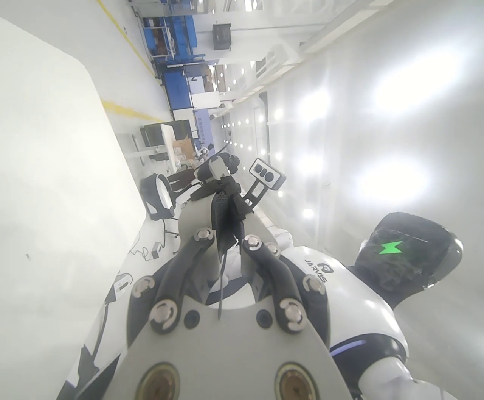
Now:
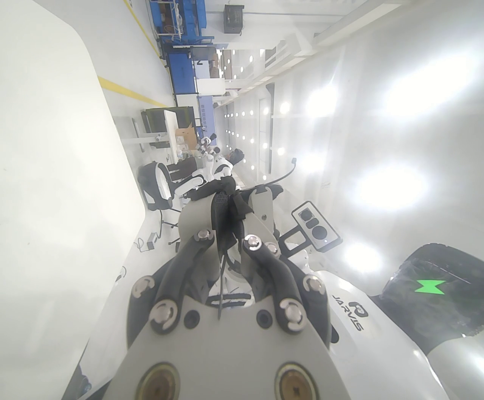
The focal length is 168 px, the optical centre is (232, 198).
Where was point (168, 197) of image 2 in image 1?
[169, 206]
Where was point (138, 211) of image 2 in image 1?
[138, 210]
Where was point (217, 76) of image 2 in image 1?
[211, 90]
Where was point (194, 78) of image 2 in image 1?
[189, 94]
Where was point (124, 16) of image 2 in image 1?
[121, 43]
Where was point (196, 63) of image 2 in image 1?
[191, 79]
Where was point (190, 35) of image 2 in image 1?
[182, 54]
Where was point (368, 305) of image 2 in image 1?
[334, 265]
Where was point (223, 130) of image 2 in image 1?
[221, 140]
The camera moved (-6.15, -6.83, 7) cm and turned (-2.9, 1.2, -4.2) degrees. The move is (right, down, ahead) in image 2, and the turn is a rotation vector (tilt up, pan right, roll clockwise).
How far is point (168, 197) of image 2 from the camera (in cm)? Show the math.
Same point in image 1: (169, 206)
Lens distortion: small
Corrected for the turn = (169, 206) rotated by (2.9, -1.2, 4.2) degrees = (165, 193)
Disparity in y = 193 - 197 = -4 px, too small to triangulate
Estimated depth: about 263.7 cm
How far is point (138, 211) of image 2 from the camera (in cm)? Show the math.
Same point in image 1: (138, 210)
Lens distortion: small
Corrected for the turn = (138, 210) rotated by (2.9, -1.2, 4.2) degrees = (133, 194)
Disparity in y = 194 - 211 = -17 px
Pixels from centre = 194 - 198 = -4 px
Depth = (focal length * move down - pixels from centre * move ahead) / disparity = (168 * (-6.83) - (-4) * 7) / (-17) = (-1147.44 - (-28)) / (-17) = -1119.44 / (-17) = 65.8 cm
